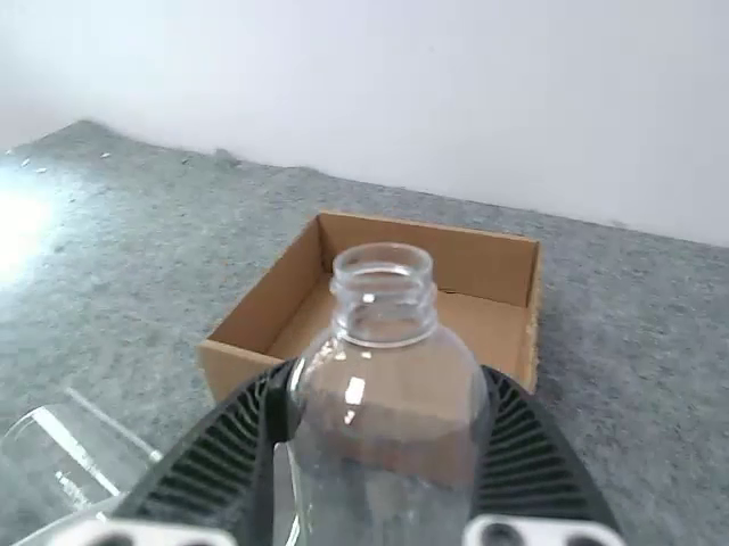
Q: The spot at <81, 168> and the spot at <529, 104>: which one is nearer to the camera? Answer in JSON.
A: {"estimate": "spot at <529, 104>"}
Q: Depth of the spot at <240, 479> from the viewer, in cm? Roughly is fine. Answer in JSON.
A: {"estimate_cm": 9}
Q: Depth estimate for the spot at <325, 124>, please. Report lengths in cm. Roughly is fine. Answer in JSON.
A: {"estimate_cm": 58}
Q: Tell me the distance between the camera and the spot at <171, 297>. Report lengths in cm. Roughly is fine. Answer in JSON.
A: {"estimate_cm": 41}
Q: how far away is the spot at <283, 83> from the spot at <171, 297>
Report lengths in cm. Roughly is fine. Answer in JSON.
A: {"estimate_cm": 29}
Q: Find out if the spot at <62, 360> is farther than 60 cm from the camera
Answer in JSON.
A: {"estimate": false}
Q: What distance is the spot at <283, 83> from the camera at, in cm? Roughly is fine. Answer in JSON.
A: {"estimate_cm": 58}
